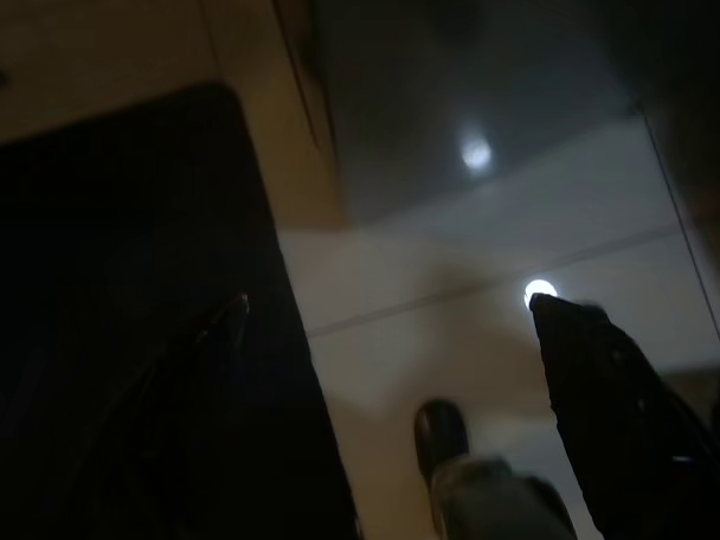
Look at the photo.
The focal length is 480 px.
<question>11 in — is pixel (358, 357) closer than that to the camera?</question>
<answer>Nope</answer>
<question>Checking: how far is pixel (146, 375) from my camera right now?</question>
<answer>79 mm</answer>
